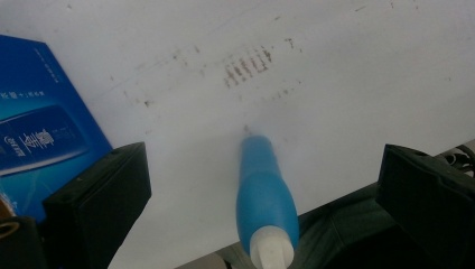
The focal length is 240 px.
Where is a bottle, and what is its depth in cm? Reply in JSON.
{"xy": [266, 212], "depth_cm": 19.6}
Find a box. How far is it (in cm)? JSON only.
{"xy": [53, 141], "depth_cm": 26.4}
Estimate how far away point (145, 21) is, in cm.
31.8
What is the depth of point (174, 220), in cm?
38.6
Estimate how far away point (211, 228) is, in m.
0.388
